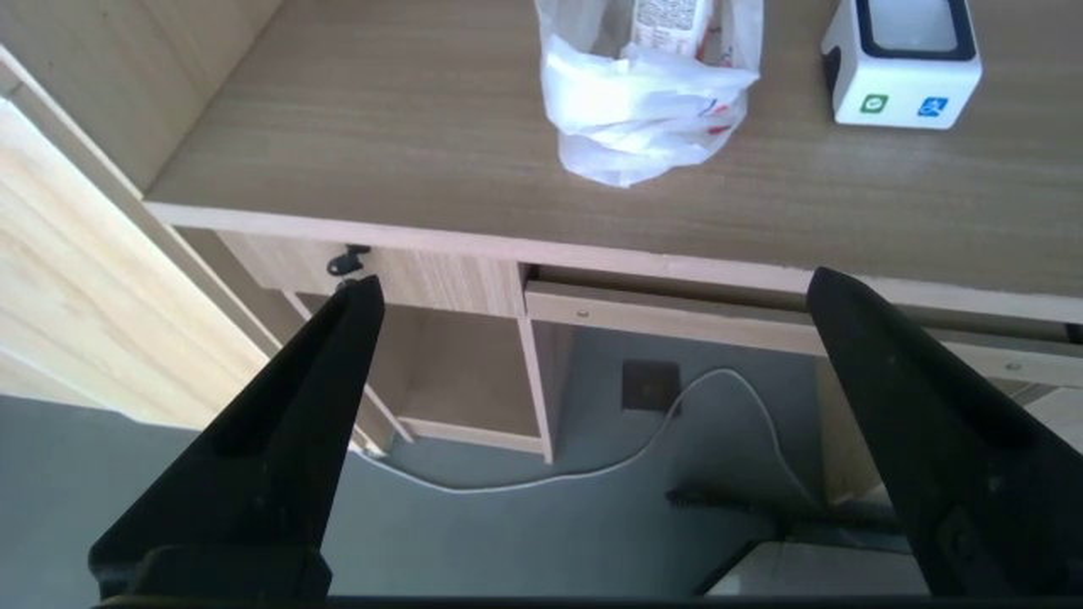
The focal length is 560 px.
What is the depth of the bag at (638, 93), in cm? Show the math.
Real size ≈ 14.5 cm
Endpoints: (544, 93), (745, 93)
Size in the image = 745 − 544 = 201 px
Depth = focal length × real size ÷ size in the image = 560 × 14.5 ÷ 201 = 40.4 cm
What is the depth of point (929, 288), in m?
0.39
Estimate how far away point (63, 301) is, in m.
0.60
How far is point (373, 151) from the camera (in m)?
0.46
